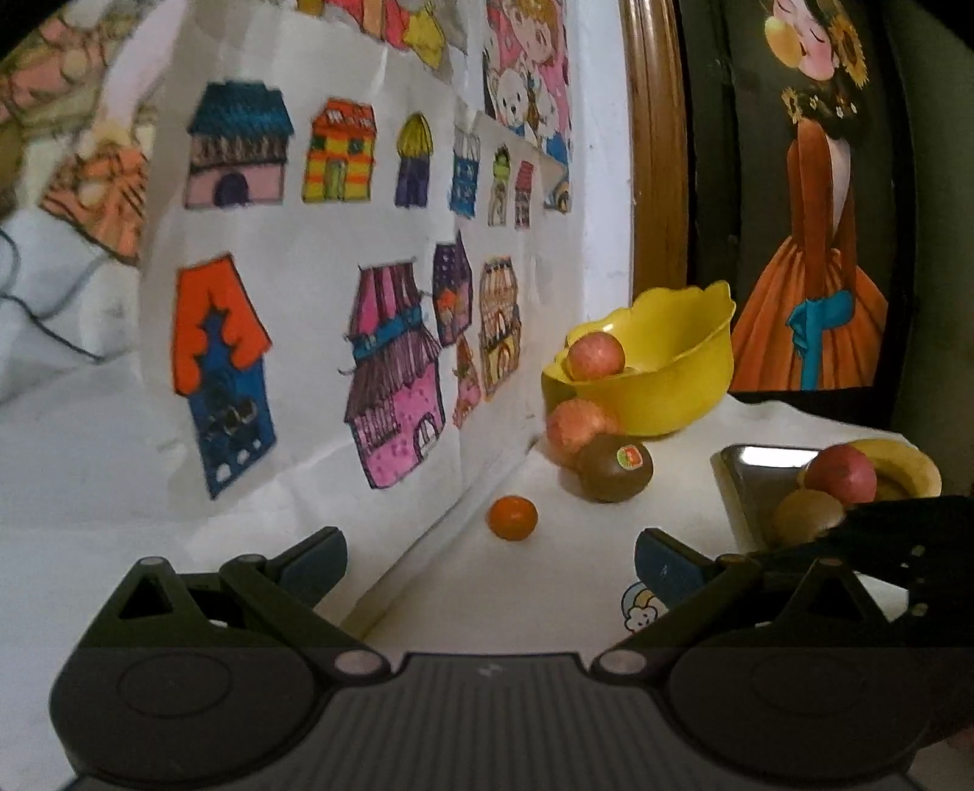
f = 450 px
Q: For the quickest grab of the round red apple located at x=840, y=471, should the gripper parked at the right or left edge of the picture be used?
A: Right.
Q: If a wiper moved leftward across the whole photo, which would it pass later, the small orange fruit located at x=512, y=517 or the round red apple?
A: The small orange fruit.
